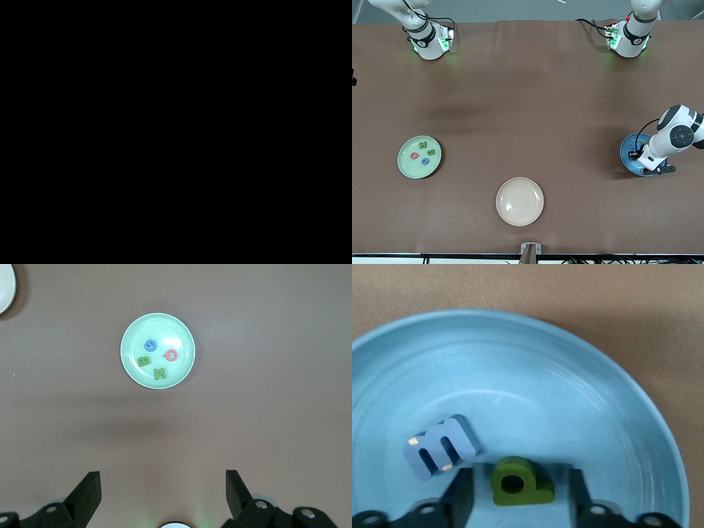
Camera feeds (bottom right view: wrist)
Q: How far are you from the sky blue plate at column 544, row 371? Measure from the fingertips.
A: 7.1 cm
